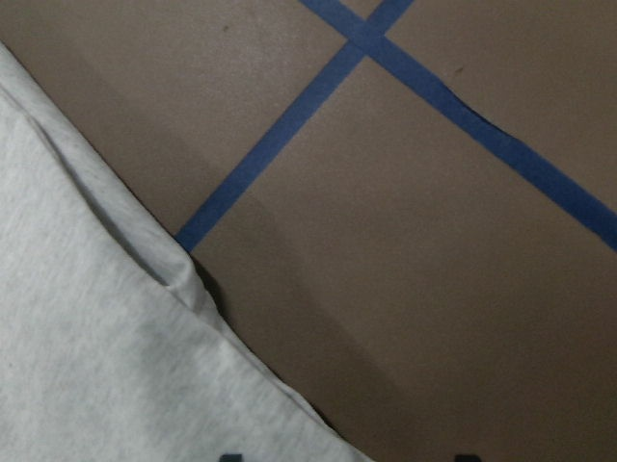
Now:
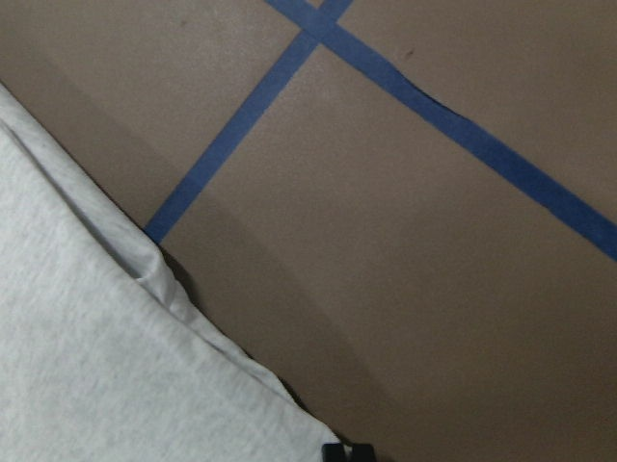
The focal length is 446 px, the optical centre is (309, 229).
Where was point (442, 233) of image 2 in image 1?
[488, 255]
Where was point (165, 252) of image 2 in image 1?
[196, 262]
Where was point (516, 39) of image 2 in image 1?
[570, 61]
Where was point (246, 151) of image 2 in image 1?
[285, 161]
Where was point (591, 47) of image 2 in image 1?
out of view
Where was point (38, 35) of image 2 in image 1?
[74, 33]
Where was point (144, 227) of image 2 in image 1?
[175, 234]
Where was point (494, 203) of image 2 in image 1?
[542, 227]
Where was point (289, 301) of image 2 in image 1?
[324, 318]
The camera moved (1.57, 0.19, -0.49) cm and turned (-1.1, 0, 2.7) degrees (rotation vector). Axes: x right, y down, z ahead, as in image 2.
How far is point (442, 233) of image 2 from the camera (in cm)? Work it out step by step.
In image 1: (488, 255)
Lens distortion: small
With the camera's turn undone = (488, 255) rotated by (1.1, 0, -2.7) degrees = (489, 238)
Shift in x = 489 - 442 = 47 px
Pixels from centre = 489 - 309 = 180 px
Depth = (focal length · move right - pixels from centre · move ahead) / shift = (446 · 1.57 - 180 · (-0.49)) / 47 = (700.22 - (-88.2)) / 47 = 788.42 / 47 = 16.8 cm
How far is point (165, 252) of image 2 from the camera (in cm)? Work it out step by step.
In image 1: (196, 262)
Lens distortion: small
With the camera's turn undone = (196, 262) rotated by (1.1, 0, -2.7) degrees = (198, 259)
Shift in x = 198 - 165 = 33 px
Pixels from centre = 198 - 309 = -111 px
Depth = (focal length · move right - pixels from centre · move ahead) / shift = (446 · 1.57 - (-111) · (-0.49)) / 33 = (700.22 - 54.39) / 33 = 645.83 / 33 = 19.6 cm
